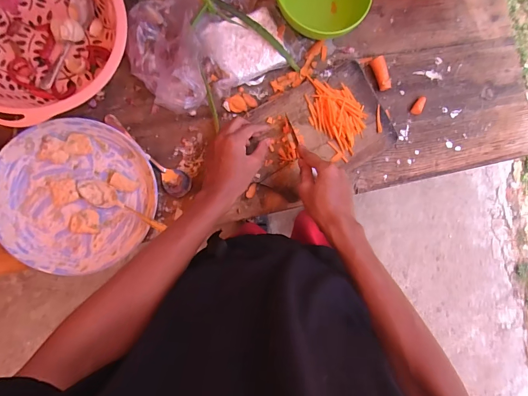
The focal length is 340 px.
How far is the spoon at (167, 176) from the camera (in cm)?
53.1
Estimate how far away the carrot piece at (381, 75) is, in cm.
59.7
